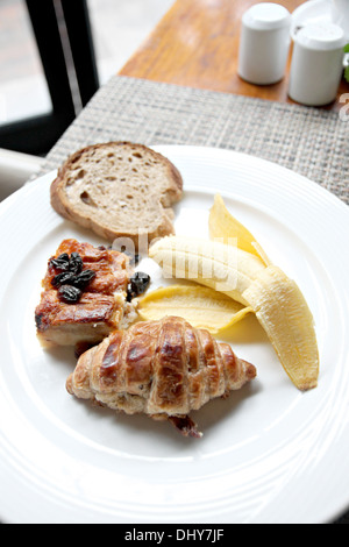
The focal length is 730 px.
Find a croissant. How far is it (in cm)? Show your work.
Position in the image: (159, 370)
Opposite edges: (69, 377), (255, 370)
Apparent span = √((255 − 69)² + (377 − 370)²) = 186 px
True span ≈ 11.0 cm
Distance from the camera = focal length × true span / apparent span = 730 × 11.0 / 186 = 43.2 cm
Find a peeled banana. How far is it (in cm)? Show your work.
Position in the image: (247, 289)
Opposite edges: (163, 238), (317, 356)
Apparent span = √((317 − 163)² + (356 − 238)²) = 194 px
True span ≈ 12.6 cm
Distance from the camera = focal length × true span / apparent span = 730 × 12.6 / 194 = 47.4 cm
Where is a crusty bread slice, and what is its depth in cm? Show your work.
Position in the image: (119, 191)
Opposite edges: (52, 183), (179, 198)
Apparent span = √((179 − 52)² + (198 − 183)²) = 128 px
True span ≈ 9.8 cm
Distance from the camera = focal length × true span / apparent span = 730 × 9.8 / 128 = 55.9 cm
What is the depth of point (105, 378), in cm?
43.0
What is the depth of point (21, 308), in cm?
49.7
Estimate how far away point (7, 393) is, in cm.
45.3
